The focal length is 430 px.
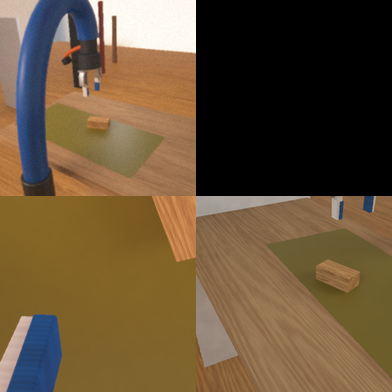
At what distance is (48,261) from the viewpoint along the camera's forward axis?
1.072 feet

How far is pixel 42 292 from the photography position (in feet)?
1.14

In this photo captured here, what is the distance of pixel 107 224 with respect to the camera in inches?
11.68

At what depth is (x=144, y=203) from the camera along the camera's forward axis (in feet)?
0.92
